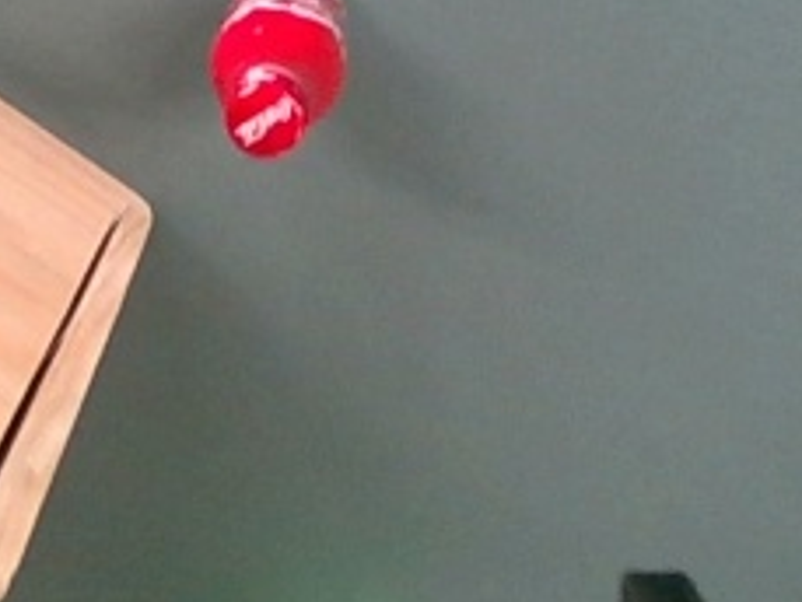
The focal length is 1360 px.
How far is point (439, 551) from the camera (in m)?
0.707
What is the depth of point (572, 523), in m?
0.701
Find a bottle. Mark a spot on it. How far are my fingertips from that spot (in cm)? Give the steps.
Where the fingertips would meet: at (208, 598), depth: about 15.5 cm
Bottle: at (281, 43), depth: about 50.2 cm
Forward = object depth - fingertip depth = 50.2 - 15.5 = 34.7 cm
Right of the fingertips: about 0.5 cm
Down from the fingertips: about -8.7 cm
Straight-line distance = sqrt(forward^2 + right^2 + down^2) = sqrt(34.7^2 + 0.5^2 + (-8.7)^2) = 35.8 cm
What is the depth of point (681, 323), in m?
0.668
